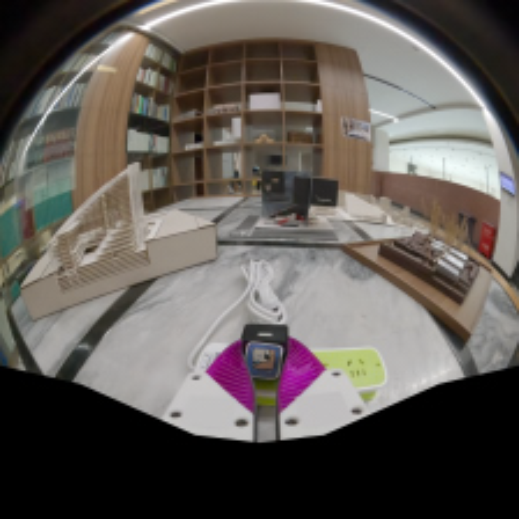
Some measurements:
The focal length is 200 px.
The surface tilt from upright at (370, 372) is 89°.
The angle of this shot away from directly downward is 65°.
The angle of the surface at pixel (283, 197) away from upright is 3°.
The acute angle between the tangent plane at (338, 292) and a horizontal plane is 0°.
